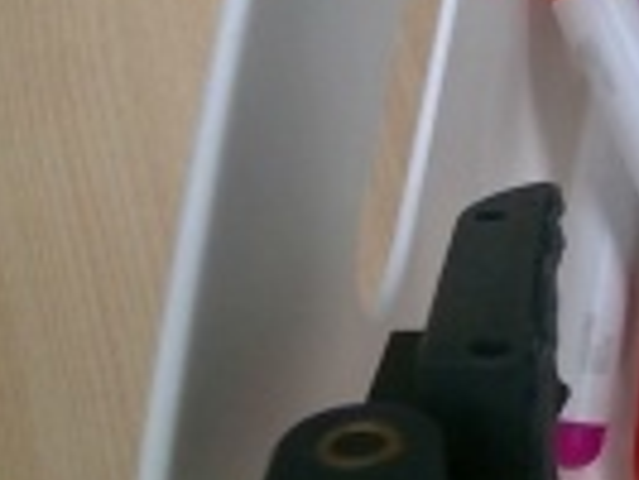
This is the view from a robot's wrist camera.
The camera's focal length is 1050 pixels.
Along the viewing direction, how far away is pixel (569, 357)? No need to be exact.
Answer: It's about 0.20 meters away.
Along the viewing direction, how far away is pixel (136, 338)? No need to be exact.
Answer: It's about 0.24 meters away.
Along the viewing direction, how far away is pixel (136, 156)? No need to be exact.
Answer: It's about 0.24 meters away.
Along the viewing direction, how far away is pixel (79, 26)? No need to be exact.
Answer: It's about 0.25 meters away.
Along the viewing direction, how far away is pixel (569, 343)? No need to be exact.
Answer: It's about 0.20 meters away.
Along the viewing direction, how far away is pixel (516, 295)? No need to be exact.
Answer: It's about 0.08 meters away.
